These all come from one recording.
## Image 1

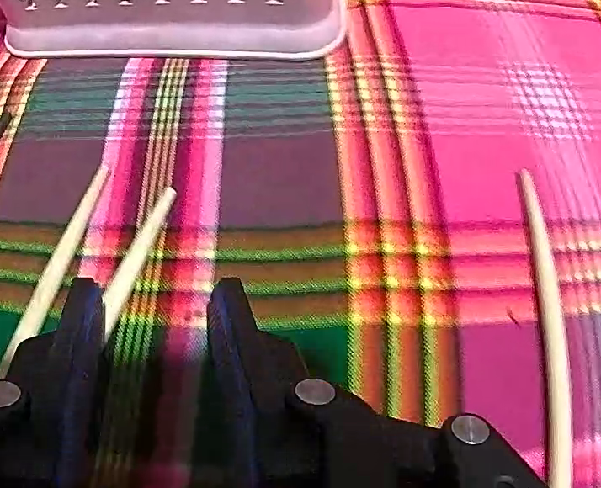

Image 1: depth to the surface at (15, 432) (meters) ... 0.066
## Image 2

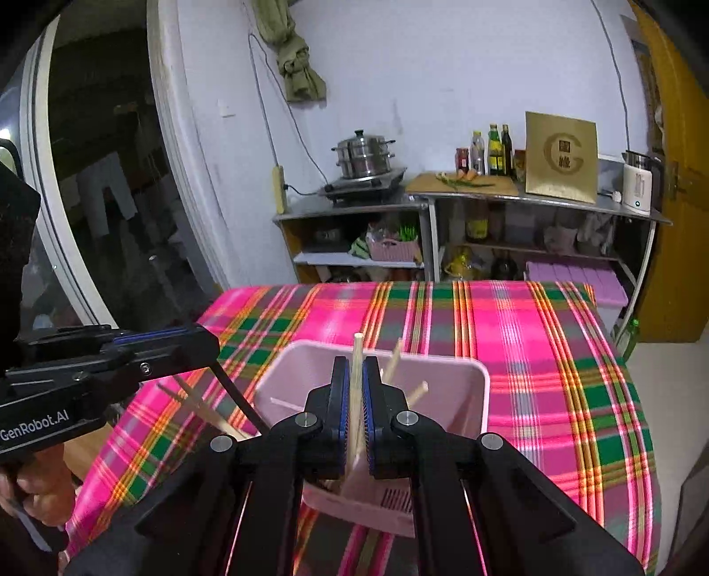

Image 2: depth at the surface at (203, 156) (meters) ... 0.873
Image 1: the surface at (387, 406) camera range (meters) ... 0.125
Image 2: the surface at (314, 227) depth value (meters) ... 1.405
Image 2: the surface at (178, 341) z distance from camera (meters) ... 0.102
